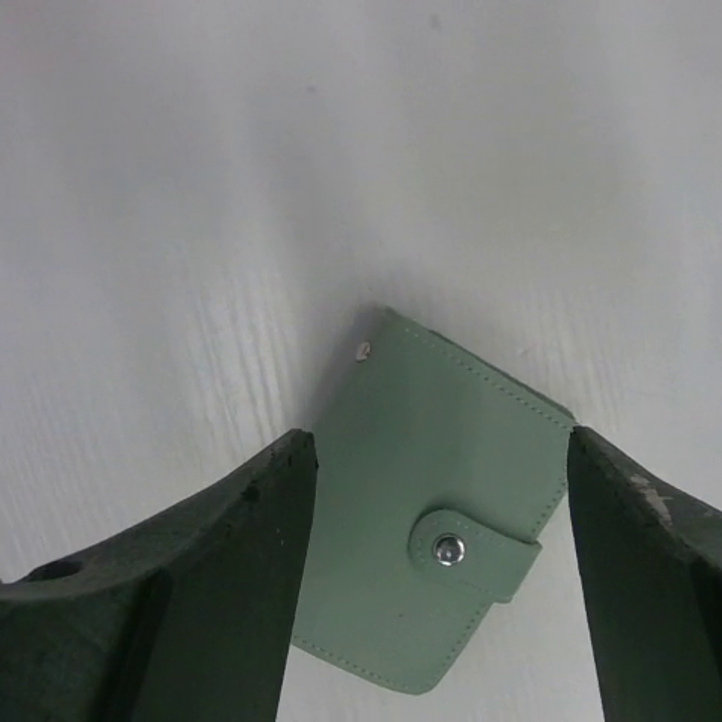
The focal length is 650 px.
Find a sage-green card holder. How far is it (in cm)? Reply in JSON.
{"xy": [439, 439], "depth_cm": 19.7}
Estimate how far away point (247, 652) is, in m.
0.099
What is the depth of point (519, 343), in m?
0.211
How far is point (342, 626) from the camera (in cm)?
20.1
